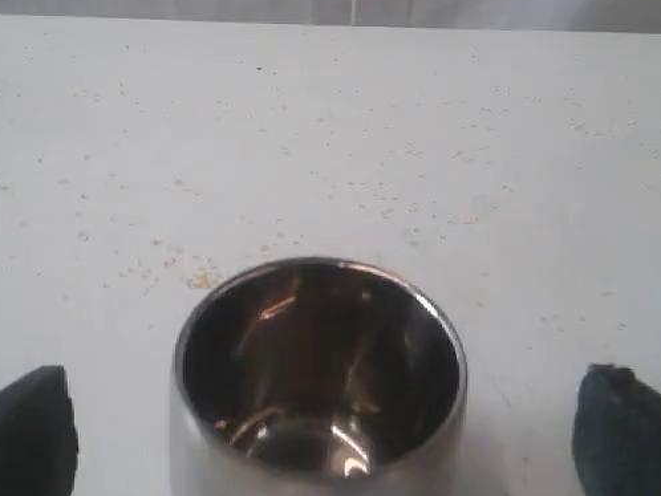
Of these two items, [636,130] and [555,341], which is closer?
[555,341]

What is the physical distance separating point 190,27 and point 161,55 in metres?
0.051

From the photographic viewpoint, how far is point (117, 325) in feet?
0.843

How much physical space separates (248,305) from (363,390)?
0.150 feet

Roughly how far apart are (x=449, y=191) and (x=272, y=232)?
0.097m

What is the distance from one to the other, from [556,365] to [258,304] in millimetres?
136

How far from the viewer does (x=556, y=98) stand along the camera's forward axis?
41.8 cm

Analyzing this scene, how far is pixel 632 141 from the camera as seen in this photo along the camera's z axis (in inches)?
15.08

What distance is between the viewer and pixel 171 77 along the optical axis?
428mm

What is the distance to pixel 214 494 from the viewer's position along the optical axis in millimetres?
147

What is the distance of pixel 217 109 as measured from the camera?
39.5 centimetres

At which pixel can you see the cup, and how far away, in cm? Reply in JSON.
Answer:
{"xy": [320, 414], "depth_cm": 20.7}

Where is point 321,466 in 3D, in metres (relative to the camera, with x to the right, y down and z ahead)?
(-0.003, 0.066, 0.200)

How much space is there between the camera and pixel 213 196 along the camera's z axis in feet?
1.068

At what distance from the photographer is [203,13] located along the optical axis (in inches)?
21.85

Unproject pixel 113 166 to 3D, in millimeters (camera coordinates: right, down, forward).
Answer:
(-115, -43, 344)

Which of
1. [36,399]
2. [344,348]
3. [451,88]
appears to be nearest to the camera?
[36,399]

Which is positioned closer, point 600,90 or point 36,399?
point 36,399
